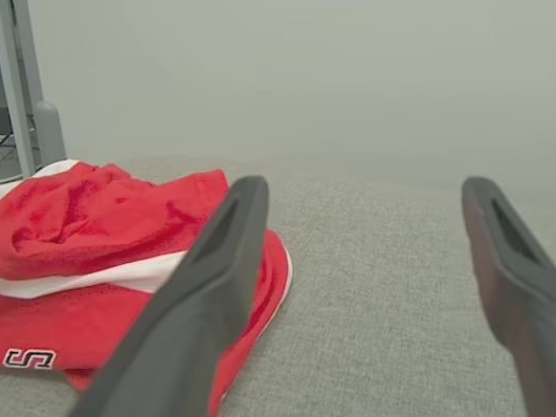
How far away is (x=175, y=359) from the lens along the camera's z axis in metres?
0.07

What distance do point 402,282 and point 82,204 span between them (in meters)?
0.19

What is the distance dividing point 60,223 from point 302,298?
136mm

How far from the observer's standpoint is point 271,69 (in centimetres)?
73.6

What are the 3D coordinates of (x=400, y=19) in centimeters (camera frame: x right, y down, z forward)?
(15.6, -24.4, 63.1)

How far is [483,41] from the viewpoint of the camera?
603 mm

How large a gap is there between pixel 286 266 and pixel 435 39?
17.60 inches

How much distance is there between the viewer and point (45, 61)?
88.3cm

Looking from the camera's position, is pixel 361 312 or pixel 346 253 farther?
pixel 346 253

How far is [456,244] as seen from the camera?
351 millimetres

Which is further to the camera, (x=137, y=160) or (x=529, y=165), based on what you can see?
(x=529, y=165)

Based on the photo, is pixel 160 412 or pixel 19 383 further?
pixel 19 383

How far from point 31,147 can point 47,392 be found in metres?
0.89

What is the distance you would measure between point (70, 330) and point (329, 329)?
124 millimetres

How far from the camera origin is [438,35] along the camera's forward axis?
2.038 feet

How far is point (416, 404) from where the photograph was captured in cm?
23.9

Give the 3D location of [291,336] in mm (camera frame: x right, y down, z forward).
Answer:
(8, 67, 279)

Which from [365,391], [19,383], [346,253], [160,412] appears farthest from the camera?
[346,253]

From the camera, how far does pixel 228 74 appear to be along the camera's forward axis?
766mm

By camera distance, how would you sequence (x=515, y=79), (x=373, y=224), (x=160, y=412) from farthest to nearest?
(x=515, y=79) → (x=373, y=224) → (x=160, y=412)

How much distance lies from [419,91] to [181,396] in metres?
0.65

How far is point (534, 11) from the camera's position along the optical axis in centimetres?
56.1

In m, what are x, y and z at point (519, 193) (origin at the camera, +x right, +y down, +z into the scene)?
(0.340, -0.018, 0.679)
